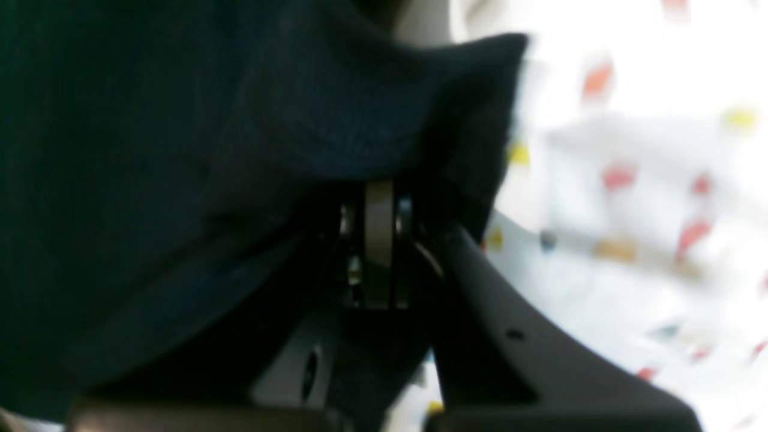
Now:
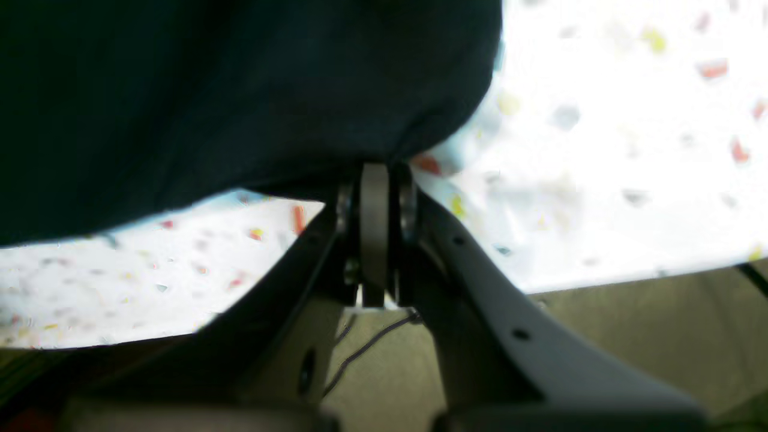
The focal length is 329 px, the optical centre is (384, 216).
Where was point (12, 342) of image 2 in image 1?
out of view
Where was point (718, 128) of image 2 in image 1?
out of view
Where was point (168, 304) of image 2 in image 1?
out of view
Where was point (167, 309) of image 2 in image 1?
out of view
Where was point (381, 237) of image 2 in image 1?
moved
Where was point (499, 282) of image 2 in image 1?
on the gripper
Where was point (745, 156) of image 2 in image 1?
out of view
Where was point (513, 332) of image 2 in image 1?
on the gripper
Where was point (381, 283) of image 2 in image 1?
on the gripper
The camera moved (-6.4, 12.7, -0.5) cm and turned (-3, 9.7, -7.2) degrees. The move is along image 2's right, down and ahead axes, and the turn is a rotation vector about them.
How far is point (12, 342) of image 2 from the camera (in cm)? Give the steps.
Same point in image 1: out of view, so can't triangulate
Estimated depth ≈ 32.8 cm
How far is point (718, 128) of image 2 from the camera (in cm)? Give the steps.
Same point in image 1: out of view, so can't triangulate
Estimated depth ≈ 13.2 cm
